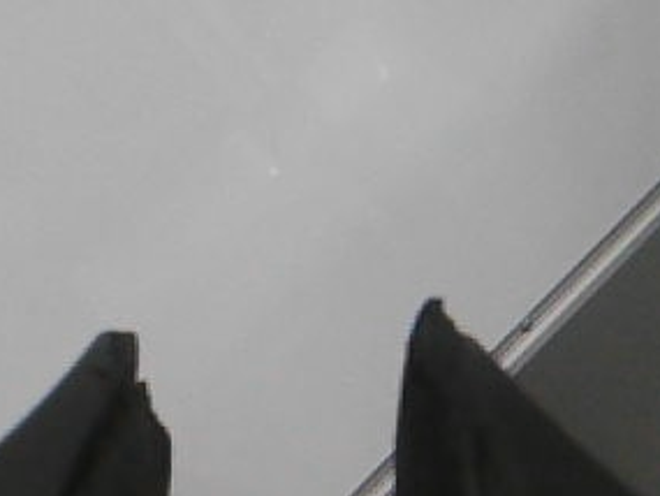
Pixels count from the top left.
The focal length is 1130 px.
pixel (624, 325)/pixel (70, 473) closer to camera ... pixel (70, 473)
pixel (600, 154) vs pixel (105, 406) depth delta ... 13.5 inches
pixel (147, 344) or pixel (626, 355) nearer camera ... pixel (147, 344)
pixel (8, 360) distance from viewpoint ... 13.4 inches
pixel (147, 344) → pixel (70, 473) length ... 10.8 inches
